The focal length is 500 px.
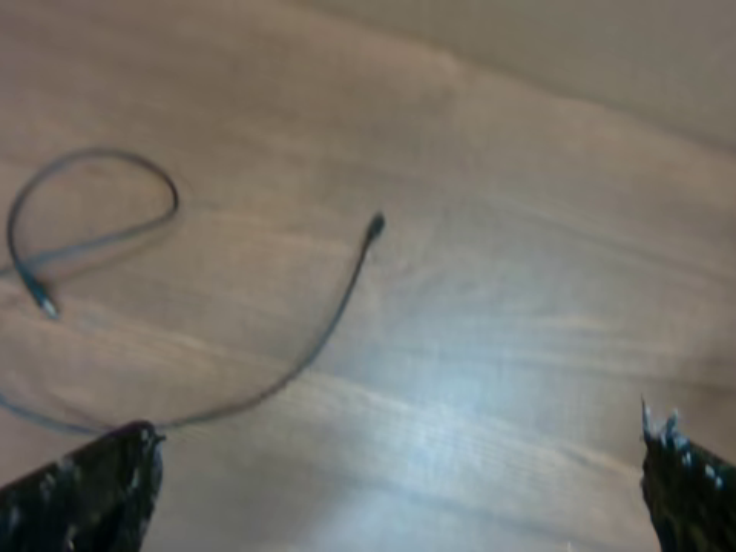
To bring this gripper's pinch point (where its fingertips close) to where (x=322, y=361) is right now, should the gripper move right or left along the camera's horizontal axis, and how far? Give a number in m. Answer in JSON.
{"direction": "left", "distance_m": 0.046}

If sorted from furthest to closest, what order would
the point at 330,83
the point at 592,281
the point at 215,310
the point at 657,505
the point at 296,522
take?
the point at 330,83, the point at 592,281, the point at 215,310, the point at 296,522, the point at 657,505

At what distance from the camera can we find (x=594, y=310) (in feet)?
1.549

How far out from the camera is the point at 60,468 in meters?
0.076

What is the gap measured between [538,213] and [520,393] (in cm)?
18.3

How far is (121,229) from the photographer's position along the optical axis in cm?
46.3

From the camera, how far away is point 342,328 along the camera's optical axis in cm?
45.0

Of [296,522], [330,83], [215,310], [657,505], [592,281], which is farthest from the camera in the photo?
[330,83]

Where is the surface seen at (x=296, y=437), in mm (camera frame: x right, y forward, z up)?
(-58, 420, -135)

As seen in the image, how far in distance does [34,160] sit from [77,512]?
49.6 cm

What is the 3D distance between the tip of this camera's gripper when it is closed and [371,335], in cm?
35.5

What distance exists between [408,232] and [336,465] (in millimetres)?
220

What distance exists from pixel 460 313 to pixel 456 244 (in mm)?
69

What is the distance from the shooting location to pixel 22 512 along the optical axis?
66 millimetres

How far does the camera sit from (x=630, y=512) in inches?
16.50

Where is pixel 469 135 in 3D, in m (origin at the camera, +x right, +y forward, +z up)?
(0.108, 0.519, 0.148)

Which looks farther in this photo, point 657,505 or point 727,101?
point 727,101

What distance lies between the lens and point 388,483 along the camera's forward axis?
0.414 metres

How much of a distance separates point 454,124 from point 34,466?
0.479 m

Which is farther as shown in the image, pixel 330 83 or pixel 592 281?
pixel 330 83

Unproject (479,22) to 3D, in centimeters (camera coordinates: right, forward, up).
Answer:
(11.4, 49.9, 25.9)

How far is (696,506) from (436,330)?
0.381 meters

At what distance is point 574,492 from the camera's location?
0.421 m

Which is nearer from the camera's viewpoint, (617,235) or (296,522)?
(296,522)

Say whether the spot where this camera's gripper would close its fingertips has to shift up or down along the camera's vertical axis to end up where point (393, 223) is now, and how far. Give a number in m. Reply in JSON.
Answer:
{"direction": "up", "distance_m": 0.085}

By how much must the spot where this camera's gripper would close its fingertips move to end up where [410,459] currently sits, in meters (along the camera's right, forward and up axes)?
(0.029, 0.326, -0.122)

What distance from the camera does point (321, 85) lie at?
524 mm
